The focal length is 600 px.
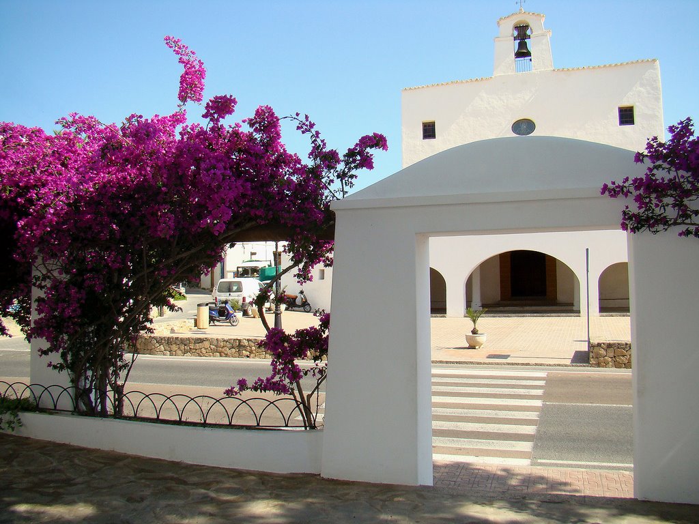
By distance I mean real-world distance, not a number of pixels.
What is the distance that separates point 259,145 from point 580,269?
2084 cm

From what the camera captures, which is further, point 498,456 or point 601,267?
point 601,267

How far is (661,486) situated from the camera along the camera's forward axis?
456 centimetres

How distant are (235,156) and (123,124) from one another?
1.17m

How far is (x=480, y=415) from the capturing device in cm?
905

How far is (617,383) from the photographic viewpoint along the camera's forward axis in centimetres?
1123

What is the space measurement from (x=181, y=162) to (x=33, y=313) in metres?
2.83

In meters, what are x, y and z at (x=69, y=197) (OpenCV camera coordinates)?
(-2.67, -0.62, 5.74)

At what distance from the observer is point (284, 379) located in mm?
5684

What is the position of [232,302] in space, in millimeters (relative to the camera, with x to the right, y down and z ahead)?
(-5568, 1932, 28531)

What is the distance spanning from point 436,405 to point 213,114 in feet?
20.0

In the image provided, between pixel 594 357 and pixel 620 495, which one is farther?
pixel 594 357

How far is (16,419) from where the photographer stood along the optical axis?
6.53 m

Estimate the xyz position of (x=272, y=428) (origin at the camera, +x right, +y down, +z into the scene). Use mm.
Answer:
(-724, 1554, 5609)

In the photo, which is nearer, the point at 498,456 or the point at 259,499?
the point at 259,499

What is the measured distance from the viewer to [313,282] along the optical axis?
30969mm

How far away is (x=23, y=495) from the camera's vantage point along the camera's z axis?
485 cm

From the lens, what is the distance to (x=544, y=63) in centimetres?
2823

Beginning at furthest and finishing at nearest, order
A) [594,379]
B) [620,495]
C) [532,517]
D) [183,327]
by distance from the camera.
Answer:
1. [183,327]
2. [594,379]
3. [620,495]
4. [532,517]

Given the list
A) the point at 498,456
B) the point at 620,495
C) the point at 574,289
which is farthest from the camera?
the point at 574,289

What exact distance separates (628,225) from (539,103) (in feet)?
83.4

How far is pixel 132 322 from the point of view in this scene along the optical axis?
21.2 feet

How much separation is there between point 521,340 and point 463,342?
178cm
